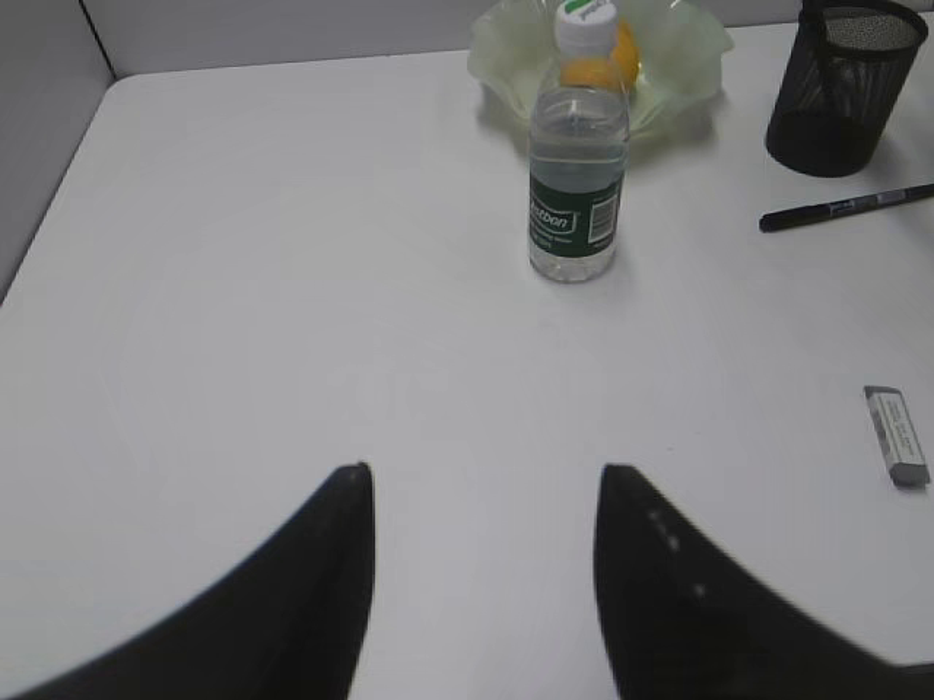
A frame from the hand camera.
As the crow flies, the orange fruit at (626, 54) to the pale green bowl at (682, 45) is 52mm.
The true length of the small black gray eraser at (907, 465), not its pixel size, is 57mm.
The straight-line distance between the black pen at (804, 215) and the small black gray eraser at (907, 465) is 196mm.
